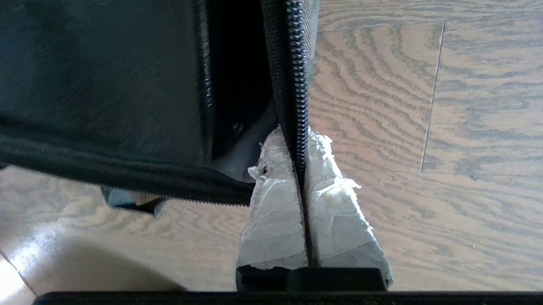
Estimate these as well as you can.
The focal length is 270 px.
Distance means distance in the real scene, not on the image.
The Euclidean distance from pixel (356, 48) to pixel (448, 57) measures 7.3 cm.
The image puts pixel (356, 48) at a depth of 22.9 cm.
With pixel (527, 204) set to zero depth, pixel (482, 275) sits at 5.2 cm.
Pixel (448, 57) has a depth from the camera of 21.7 cm.
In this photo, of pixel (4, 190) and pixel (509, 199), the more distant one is pixel (4, 190).
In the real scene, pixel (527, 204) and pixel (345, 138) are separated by 18.7 cm, point to point.
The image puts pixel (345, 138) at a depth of 26.8 cm.
